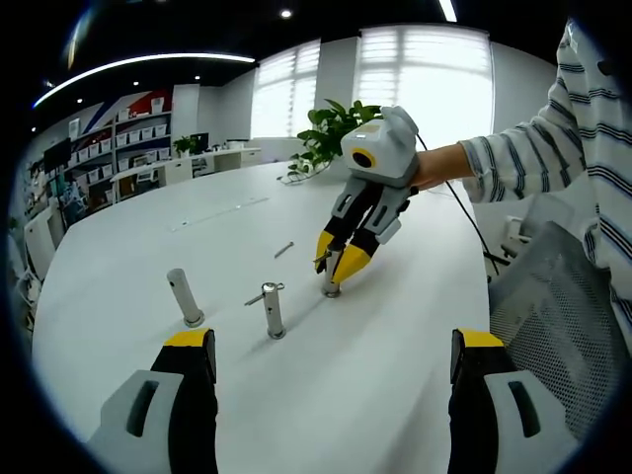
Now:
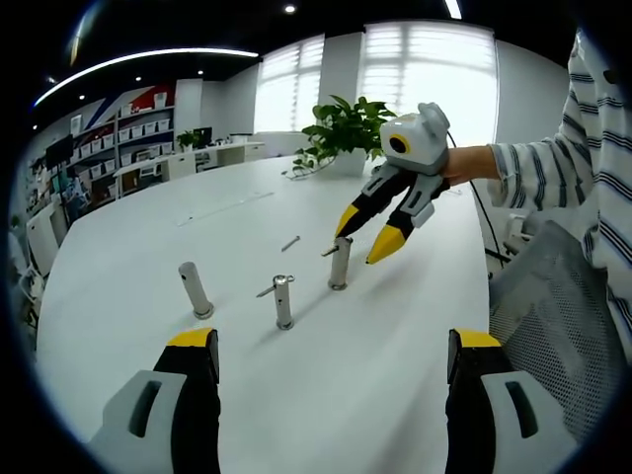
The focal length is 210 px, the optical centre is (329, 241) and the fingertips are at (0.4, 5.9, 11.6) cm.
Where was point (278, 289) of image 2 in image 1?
[268, 297]
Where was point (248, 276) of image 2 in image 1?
[240, 282]
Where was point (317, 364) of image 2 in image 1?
[310, 374]
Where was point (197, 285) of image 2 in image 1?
[186, 292]
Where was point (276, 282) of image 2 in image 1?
[264, 290]
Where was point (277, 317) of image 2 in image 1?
[268, 326]
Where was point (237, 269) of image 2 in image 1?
[229, 275]
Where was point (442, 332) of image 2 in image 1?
[441, 337]
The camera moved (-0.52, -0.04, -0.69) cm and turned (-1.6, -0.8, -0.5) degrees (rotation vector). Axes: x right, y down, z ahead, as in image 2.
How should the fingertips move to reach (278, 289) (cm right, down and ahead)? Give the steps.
In image 1: (268, 297)
Lens distortion: small
Without the rotation = (268, 297) rotated by (1.6, 0.8, 0.5) degrees = (271, 290)
Disparity in x = 271 - 278 = -7 px, too small to triangulate
Depth by eye ~ 17.2 cm
Right of the camera ~ -4.4 cm
Down from the camera ~ 4.1 cm
From the fingertips = (right, down, depth) - fingertips = (-4.4, 4.1, 17.2) - (0.4, 5.9, 11.6) = (-4.8, -1.8, 5.6) cm
Is that point where the fingertips would close? no
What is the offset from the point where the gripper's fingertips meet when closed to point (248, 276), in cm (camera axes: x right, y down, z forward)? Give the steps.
In image 1: (240, 282)
Lens distortion: small
Without the rotation = (240, 282) rotated by (1.6, 0.8, 0.5) degrees = (244, 275)
Disparity in x = 244 - 248 = -4 px, too small to triangulate
Depth by eye ~ 26.5 cm
Right of the camera ~ -11.0 cm
Down from the camera ~ 4.8 cm
From the fingertips = (right, down, depth) - fingertips = (-11.0, 4.8, 26.5) - (0.4, 5.9, 11.6) = (-11.4, -1.1, 14.9) cm
Is that point where the fingertips would close? no
